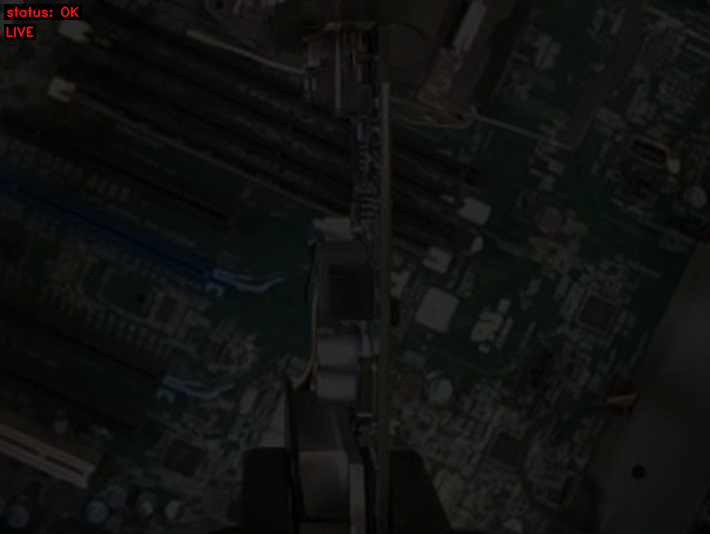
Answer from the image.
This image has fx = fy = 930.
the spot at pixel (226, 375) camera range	33.3 centimetres.
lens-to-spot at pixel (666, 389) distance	36.0 centimetres.
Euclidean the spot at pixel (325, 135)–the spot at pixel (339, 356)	18.3 centimetres.
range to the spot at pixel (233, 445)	33.7 centimetres.
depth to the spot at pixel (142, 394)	33.1 centimetres.
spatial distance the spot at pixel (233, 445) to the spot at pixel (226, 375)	2.6 centimetres.
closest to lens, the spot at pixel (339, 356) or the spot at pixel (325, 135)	The spot at pixel (339, 356).
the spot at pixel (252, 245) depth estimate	32.7 centimetres.
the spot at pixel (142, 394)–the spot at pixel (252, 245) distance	6.7 centimetres.
